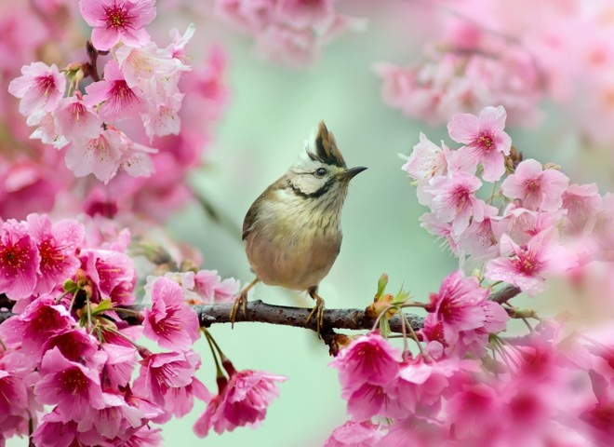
Width of the bird at (299, 223) please. Measure in m. Just the number. 0.045
How long is the pink cherry blossom at (239, 401) from one end to the other, in m? Just the number. 0.044
